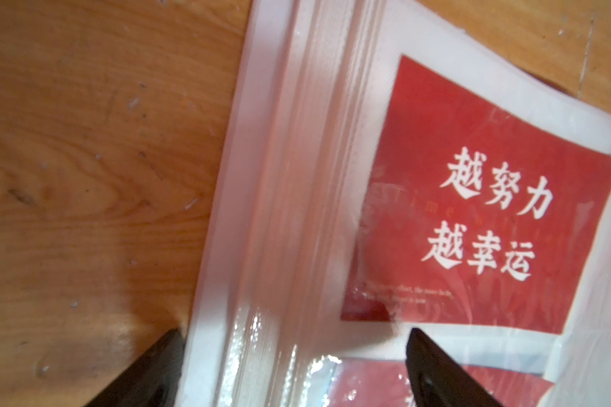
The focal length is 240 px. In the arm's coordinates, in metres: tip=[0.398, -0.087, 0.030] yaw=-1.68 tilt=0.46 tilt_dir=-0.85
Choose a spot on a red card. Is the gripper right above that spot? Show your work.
Red card: pixel (487, 196)
Going straight down, the gripper lands at: (286, 334)
Offset right in the image ≈ 0.096 m
Offset up in the image ≈ 0.053 m
Image right, in the arm's axes = (cos(yaw), sin(yaw)) = (cos(-1.68), sin(-1.68)) = (-0.109, -0.994)
Image up, in the arm's axes = (-sin(yaw), cos(yaw)) = (0.994, -0.109)
Move = offset right × image right + offset up × image up = 0.096 × (-0.109, -0.994) + 0.053 × (0.994, -0.109) = (0.042, -0.101) m
New position = tip + move = (0.398, -0.087) + (0.042, -0.101) = (0.440, -0.188) m
Length of the move = √(0.042² + (-0.101)²) = 0.109 m
Lined up (within 0.02 m)? 0.109 ≥ 0.02, so no
